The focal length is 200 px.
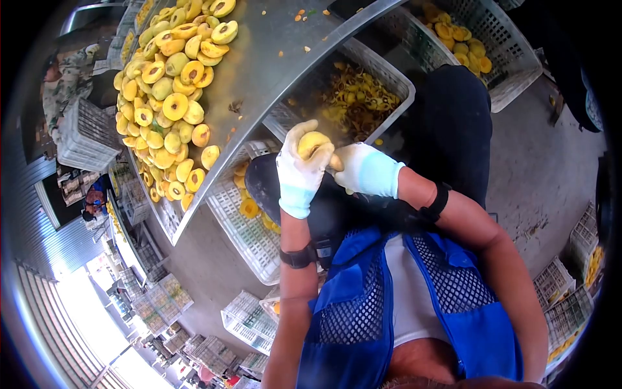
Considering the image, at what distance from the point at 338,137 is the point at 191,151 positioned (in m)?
0.521

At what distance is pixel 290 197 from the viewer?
0.319 meters

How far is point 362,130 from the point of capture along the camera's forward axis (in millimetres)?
637

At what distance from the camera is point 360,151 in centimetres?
29.2

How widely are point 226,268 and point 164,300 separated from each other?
1.322 metres

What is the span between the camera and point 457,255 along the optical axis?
213 mm

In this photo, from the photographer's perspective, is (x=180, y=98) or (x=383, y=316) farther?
(x=180, y=98)

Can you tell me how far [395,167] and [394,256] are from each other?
0.143m

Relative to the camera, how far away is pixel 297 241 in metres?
0.342

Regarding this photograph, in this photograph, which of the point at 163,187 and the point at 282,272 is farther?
the point at 163,187

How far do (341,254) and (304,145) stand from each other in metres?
0.236

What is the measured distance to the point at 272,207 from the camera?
42.4 cm

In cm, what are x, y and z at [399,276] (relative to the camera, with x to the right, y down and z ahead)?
(13.0, 10.8, 25.2)

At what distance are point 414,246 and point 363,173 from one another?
139 millimetres

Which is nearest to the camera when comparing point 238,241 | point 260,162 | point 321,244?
point 321,244

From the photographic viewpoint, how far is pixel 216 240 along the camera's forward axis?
1.322 m

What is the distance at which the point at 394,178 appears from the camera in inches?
10.56

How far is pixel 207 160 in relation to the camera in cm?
48.0

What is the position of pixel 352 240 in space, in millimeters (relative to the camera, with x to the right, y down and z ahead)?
(89, 81, 401)

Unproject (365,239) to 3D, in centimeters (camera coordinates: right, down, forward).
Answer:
(11.3, 7.5, 38.0)

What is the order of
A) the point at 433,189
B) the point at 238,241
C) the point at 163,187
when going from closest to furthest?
the point at 433,189
the point at 163,187
the point at 238,241

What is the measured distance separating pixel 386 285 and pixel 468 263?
0.125 m

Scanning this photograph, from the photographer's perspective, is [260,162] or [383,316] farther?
[260,162]
